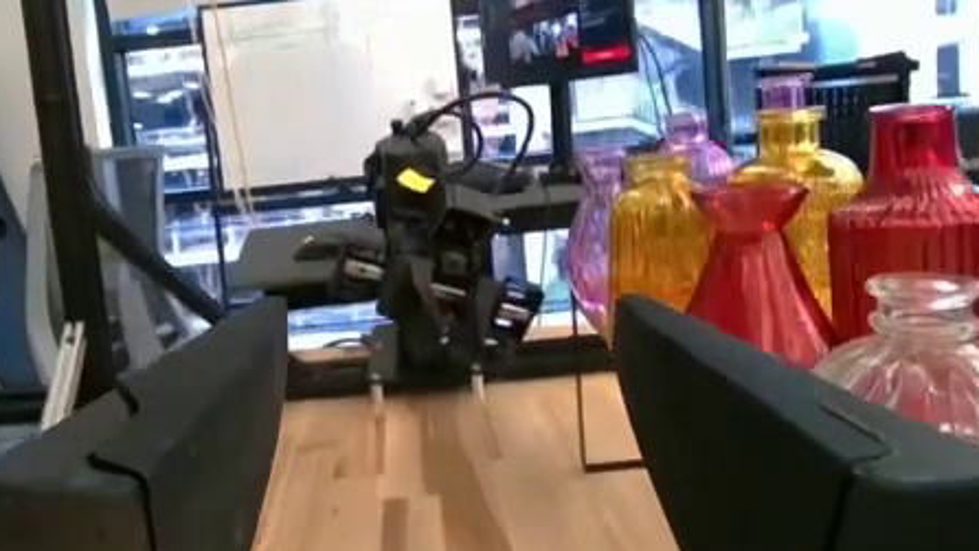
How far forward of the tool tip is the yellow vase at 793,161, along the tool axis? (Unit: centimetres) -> For the fingertips to be even with the yellow vase at 793,161, the arm must advance 24.7 cm.
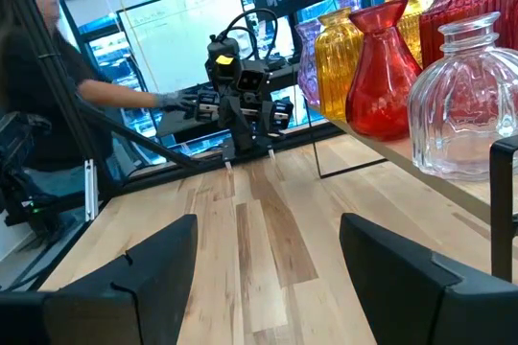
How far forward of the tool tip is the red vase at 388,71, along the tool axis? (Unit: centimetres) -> For the fingertips to be even with the red vase at 388,71, the arm must advance 15.9 cm.
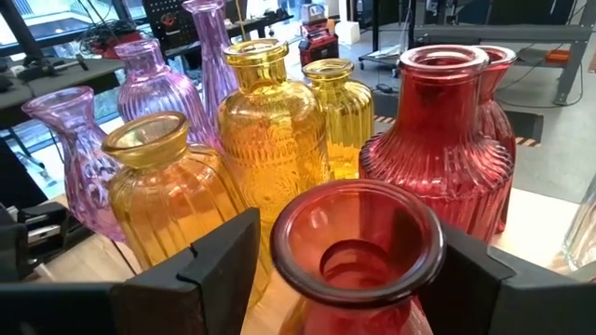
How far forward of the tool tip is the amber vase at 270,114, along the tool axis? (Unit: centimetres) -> For the fingertips to be even with the amber vase at 270,114, the arm must advance 6.3 cm.
